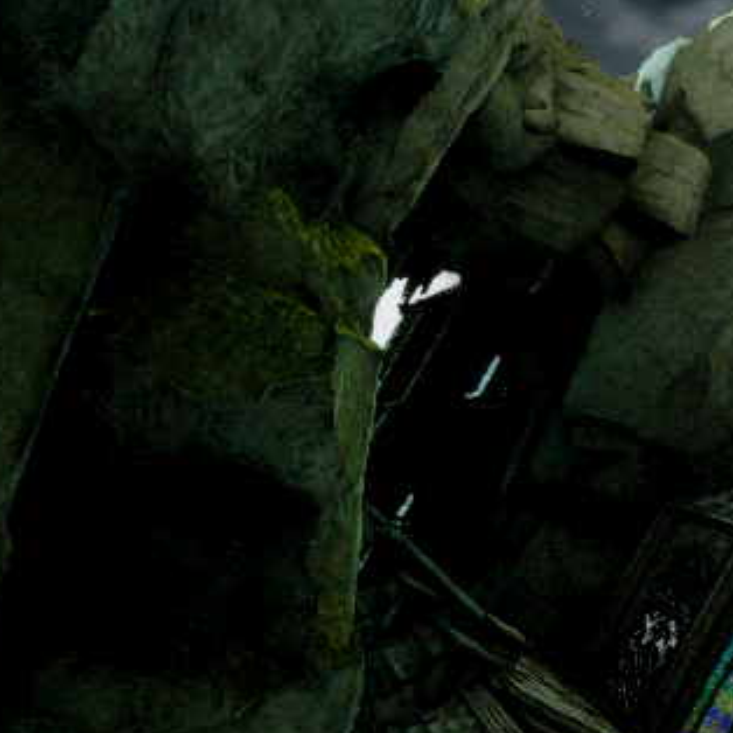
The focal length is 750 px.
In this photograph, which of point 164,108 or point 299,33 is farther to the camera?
point 299,33

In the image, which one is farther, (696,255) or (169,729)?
(696,255)

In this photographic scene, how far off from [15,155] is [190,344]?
1.45 metres

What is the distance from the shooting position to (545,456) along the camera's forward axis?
23.9 meters

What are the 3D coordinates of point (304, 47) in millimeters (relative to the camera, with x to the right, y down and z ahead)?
(-459, -2220, 5197)

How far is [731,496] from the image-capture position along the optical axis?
832 inches

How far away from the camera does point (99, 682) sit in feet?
13.7

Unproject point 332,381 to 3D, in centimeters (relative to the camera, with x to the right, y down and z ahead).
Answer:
(-23, 9, 458)

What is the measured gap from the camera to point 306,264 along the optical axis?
603 centimetres

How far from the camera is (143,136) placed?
474cm

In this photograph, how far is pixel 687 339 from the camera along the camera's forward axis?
69.0 feet

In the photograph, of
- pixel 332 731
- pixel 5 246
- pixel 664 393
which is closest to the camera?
pixel 5 246

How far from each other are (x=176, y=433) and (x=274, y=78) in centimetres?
260

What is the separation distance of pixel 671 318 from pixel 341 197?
16.5 metres

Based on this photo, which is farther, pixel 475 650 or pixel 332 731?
pixel 475 650

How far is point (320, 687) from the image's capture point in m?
4.47

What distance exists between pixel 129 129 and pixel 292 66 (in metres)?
1.30

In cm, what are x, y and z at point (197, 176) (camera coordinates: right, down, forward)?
(-120, -132, 511)

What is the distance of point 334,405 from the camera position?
15.2 feet

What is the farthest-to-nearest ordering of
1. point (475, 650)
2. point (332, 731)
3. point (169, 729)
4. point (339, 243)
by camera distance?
point (475, 650), point (339, 243), point (332, 731), point (169, 729)

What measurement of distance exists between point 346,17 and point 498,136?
15.2m

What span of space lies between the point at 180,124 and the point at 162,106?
19 cm

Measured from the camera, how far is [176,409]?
14.1ft
